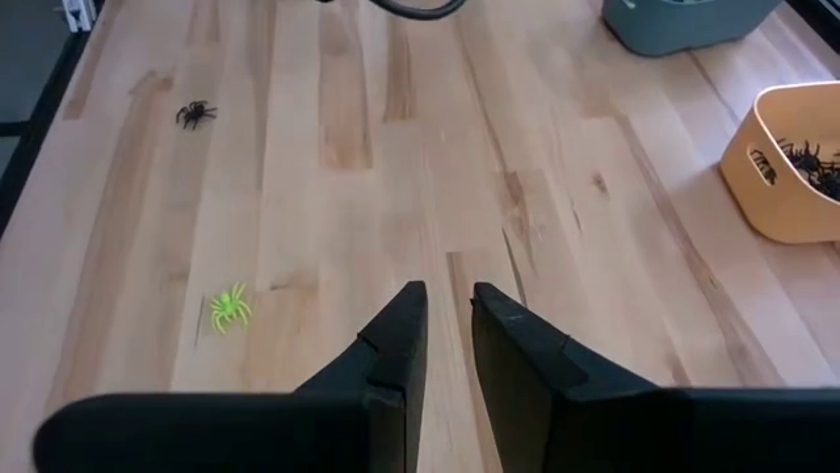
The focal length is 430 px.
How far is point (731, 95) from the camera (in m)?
0.38
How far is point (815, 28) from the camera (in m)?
0.42
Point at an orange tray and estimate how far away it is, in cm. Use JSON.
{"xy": [788, 166], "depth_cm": 26.1}
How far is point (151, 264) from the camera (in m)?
0.29
